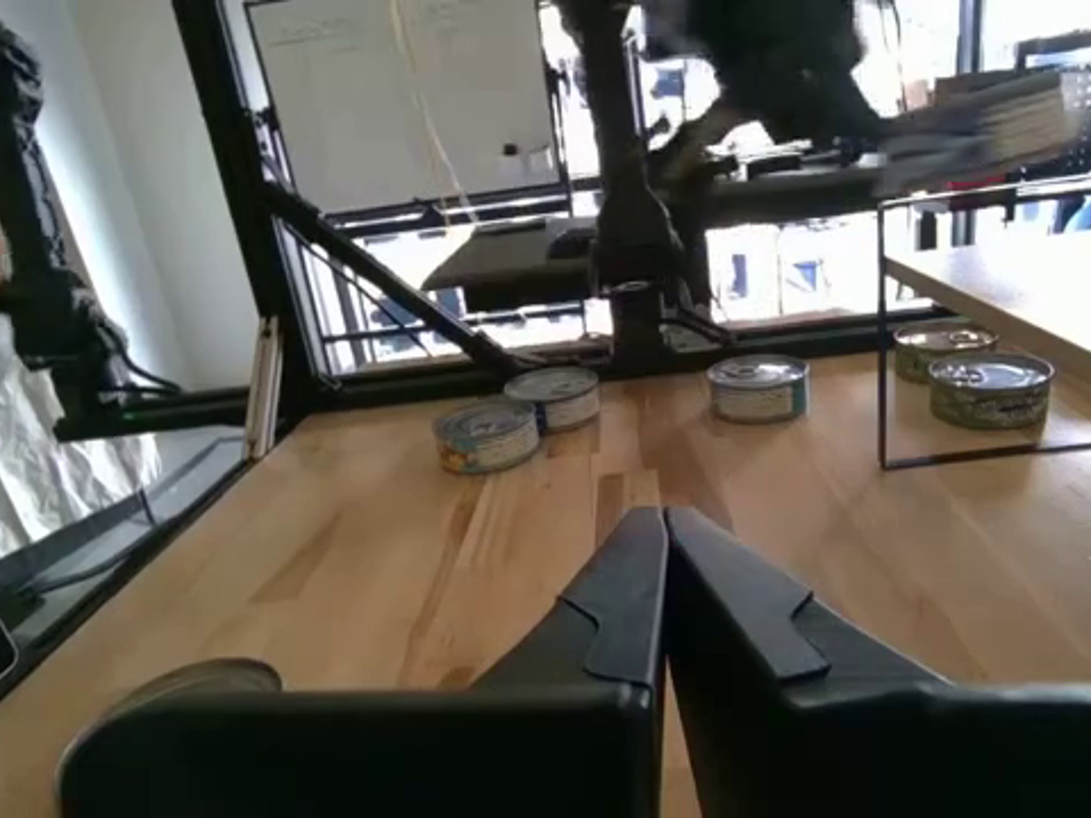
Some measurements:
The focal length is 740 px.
> Was the camera aimed too far right to have the silver-lidded tin near (760, 382) centred?
no
> For someone behind the camera facing the same way, is the silver-lidded tin near (760, 382) on their right-hand side?
yes
